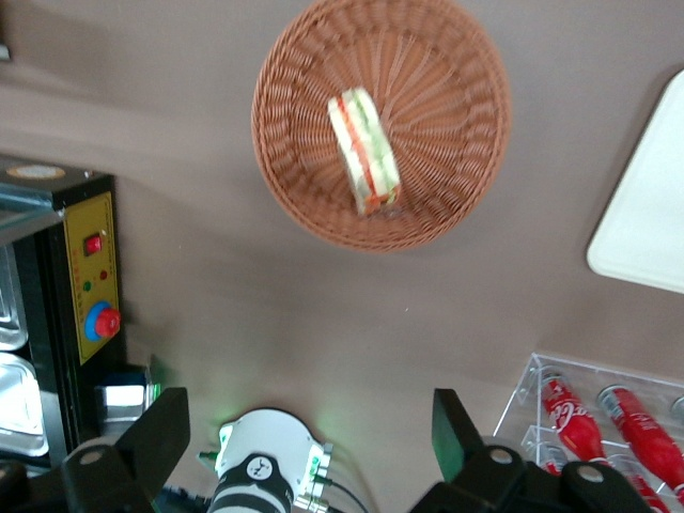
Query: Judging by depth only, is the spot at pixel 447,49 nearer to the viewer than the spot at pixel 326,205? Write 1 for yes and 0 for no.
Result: 1
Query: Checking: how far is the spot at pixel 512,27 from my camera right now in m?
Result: 0.470 m
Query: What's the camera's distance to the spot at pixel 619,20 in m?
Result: 0.458 m
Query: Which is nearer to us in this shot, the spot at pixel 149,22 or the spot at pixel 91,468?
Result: the spot at pixel 91,468
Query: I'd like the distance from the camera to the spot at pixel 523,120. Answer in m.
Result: 0.506 m
